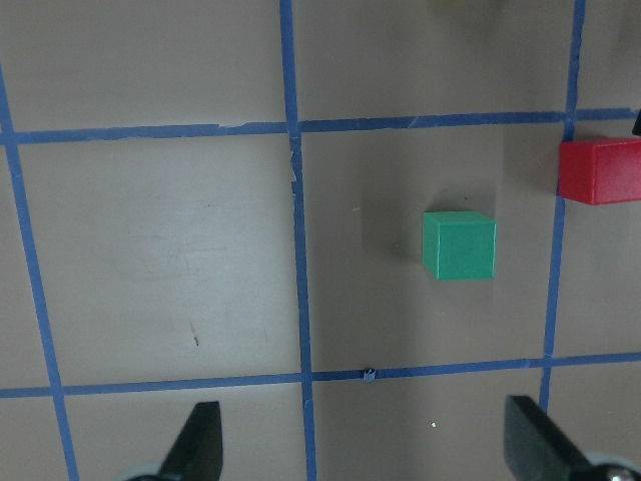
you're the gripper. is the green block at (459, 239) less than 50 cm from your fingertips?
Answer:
yes
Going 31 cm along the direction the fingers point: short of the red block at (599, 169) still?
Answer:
no
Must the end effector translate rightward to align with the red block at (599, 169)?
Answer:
yes
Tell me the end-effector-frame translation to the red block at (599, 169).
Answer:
20.8 cm right, 9.3 cm up, 21.9 cm forward
